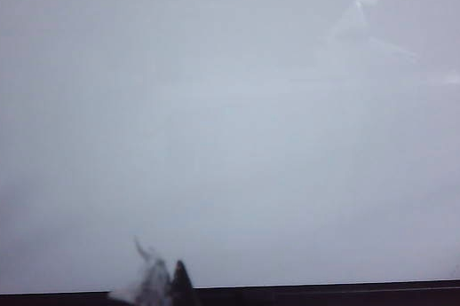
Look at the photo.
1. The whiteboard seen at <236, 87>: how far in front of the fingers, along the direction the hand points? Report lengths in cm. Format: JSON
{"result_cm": 25.2}
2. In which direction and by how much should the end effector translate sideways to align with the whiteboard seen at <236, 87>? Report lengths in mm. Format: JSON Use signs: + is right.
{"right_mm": 32}
